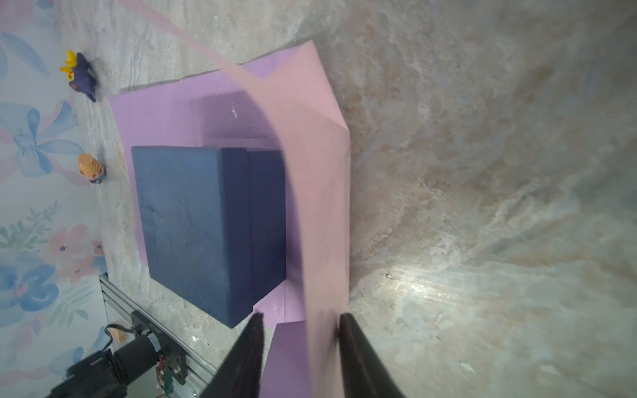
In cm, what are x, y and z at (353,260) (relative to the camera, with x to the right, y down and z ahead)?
(4.2, 5.0, 19.4)

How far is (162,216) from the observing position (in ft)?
0.690

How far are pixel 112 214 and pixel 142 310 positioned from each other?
0.692 ft

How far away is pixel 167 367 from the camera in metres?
0.444

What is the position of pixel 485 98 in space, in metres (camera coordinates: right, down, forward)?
(0.107, -0.055, 0.131)

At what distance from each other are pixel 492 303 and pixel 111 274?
0.744 meters

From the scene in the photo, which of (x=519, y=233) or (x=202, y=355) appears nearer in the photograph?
(x=519, y=233)

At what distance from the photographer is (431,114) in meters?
0.147

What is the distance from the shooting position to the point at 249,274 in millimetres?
187

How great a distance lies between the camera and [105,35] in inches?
14.55

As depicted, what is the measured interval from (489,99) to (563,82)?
0.029m

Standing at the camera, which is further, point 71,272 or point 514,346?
point 71,272

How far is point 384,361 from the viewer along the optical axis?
0.195 m

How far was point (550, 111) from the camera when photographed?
0.388 feet

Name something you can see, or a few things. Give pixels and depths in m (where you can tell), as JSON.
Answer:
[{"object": "navy-blue cardboard gift box", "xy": [207, 224], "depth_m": 0.173}, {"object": "creased lilac wrapping paper", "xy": [316, 192]}]

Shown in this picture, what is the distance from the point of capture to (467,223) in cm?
14.6

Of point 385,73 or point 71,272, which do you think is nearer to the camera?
point 385,73

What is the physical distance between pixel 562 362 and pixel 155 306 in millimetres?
564
